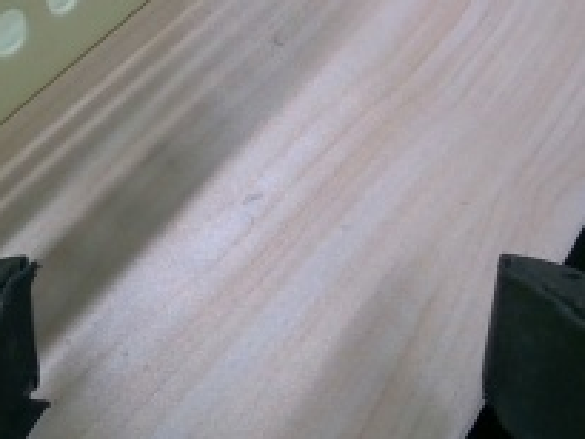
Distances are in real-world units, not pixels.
Measured point to point, the point at (201, 272) and the point at (477, 280) are 6cm apart.
Measured point to point, the point at (209, 206) and the point at (252, 363) are 3cm apart.
Measured point to point, the point at (72, 329) and the point at (246, 317) are 3cm apart.
The depth of the point at (189, 377) is 11cm.
The range from the camera to the point at (246, 317) is 12cm.
The distance between the lens and the point at (252, 363) is 11cm.
From the viewpoint of this photo, the point at (209, 206) is 13cm away.
The depth of the point at (477, 280) is 13cm.
